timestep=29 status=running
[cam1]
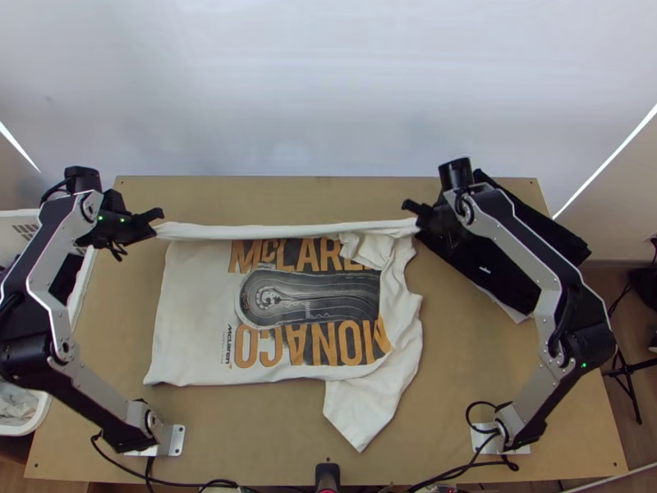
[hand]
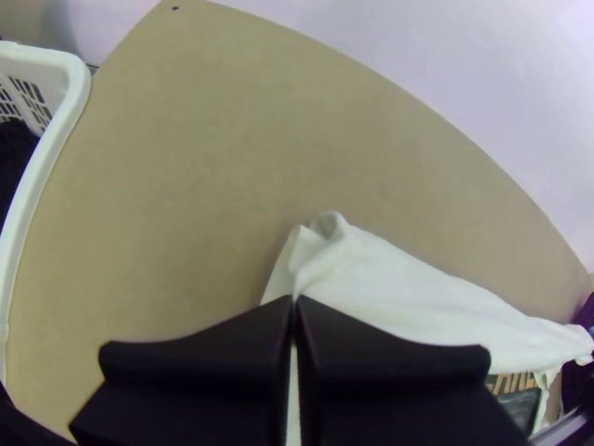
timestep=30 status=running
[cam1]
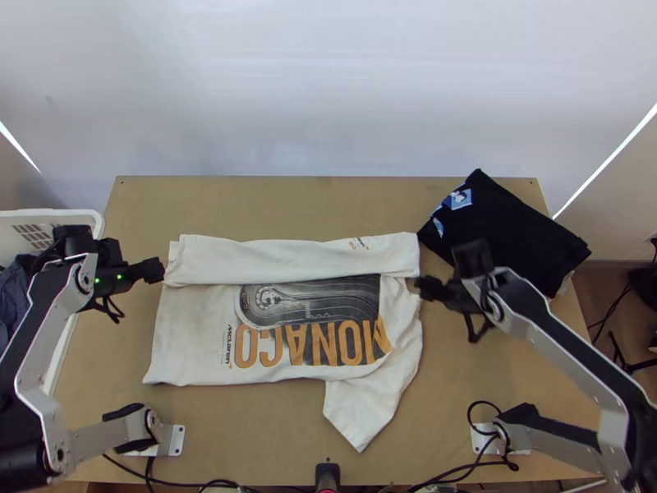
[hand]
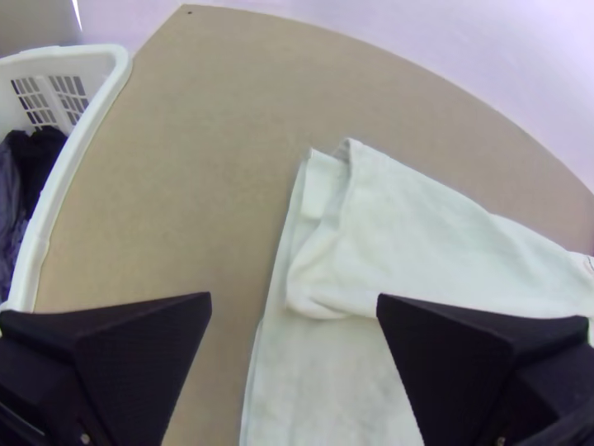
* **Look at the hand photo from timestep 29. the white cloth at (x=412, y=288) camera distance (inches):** 9
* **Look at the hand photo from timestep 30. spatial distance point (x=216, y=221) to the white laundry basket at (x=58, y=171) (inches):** 6
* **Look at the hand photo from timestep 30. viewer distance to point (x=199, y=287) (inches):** 8
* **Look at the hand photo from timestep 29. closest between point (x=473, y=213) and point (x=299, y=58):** point (x=299, y=58)
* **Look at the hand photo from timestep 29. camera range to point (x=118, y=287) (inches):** 6
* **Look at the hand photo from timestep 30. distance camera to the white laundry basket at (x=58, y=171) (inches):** 7
